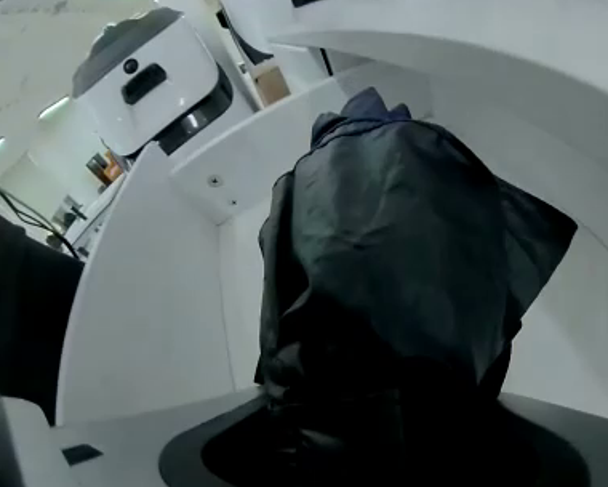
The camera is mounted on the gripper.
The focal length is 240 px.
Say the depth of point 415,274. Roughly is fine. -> 7 centimeters.
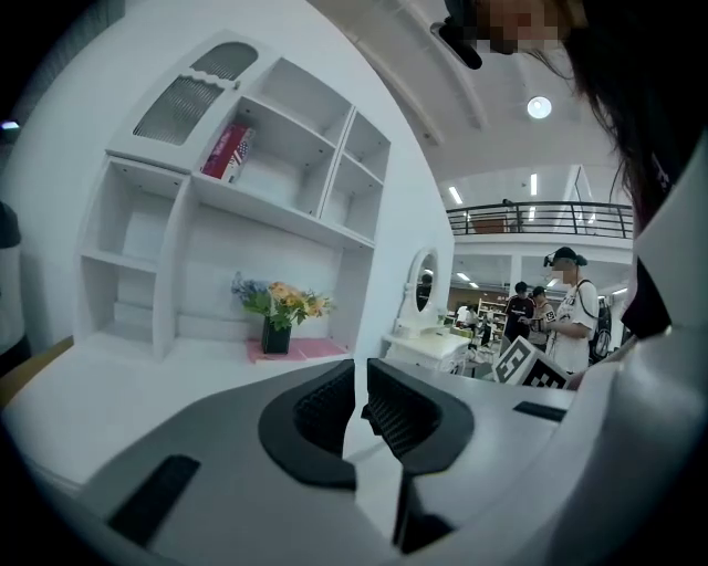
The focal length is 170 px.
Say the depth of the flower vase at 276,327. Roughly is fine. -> 49 centimeters.
